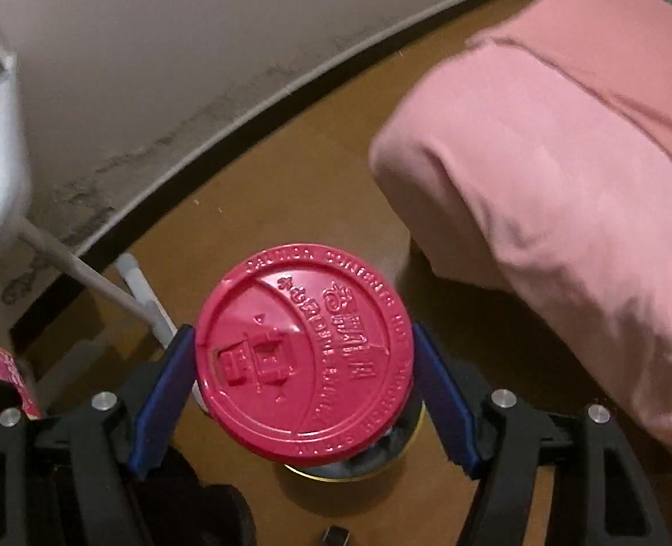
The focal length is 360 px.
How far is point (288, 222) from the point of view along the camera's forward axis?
87.2cm

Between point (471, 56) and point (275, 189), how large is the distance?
0.61 m

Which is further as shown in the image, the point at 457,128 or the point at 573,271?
the point at 457,128

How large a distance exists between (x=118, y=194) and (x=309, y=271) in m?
0.89

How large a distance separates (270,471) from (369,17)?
4.361 ft

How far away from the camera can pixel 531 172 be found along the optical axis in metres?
0.35

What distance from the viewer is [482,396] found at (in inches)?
3.03

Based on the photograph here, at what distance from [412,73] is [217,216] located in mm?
840

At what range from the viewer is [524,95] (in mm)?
419

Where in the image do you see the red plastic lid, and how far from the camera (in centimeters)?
(303, 354), 10.8 centimeters

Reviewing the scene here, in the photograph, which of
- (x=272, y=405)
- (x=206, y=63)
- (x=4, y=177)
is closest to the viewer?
(x=272, y=405)

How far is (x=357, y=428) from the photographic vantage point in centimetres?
9.9

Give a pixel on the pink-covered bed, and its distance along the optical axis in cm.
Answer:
(590, 187), 34.5 cm

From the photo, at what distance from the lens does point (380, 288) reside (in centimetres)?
11.4

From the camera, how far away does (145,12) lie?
1.696ft

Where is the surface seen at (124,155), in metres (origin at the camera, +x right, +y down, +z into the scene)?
(-0.519, -0.283, 0.725)

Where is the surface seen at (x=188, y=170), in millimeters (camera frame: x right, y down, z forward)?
(-406, -279, 886)

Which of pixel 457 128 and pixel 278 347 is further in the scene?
pixel 457 128

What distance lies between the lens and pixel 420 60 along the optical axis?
3.712ft
